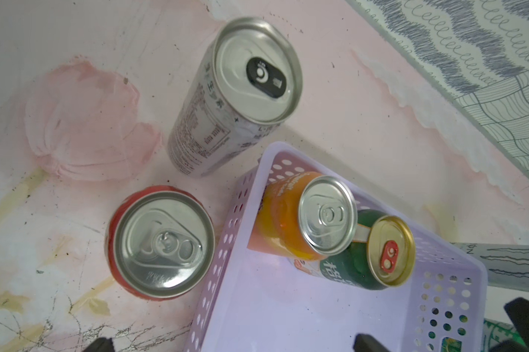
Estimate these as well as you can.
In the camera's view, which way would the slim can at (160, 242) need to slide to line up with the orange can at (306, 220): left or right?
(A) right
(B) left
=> (A)
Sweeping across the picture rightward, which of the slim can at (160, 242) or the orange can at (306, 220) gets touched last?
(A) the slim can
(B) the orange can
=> (B)
